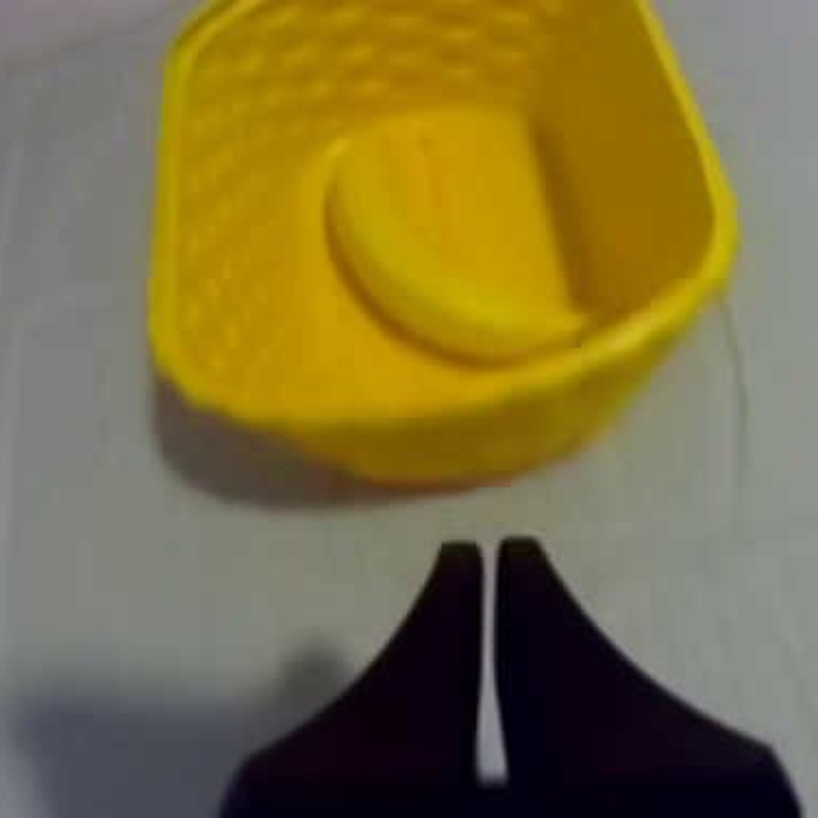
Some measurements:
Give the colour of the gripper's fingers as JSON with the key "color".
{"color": "black"}

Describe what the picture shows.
A yellow basket with a banana inside sits on a pale grey surface in front of a black two-fingered gripper.

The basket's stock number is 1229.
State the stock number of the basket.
The basket's stock number is 1229.

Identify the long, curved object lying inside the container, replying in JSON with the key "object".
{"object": "banana"}

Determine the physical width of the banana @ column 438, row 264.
99 millimeters

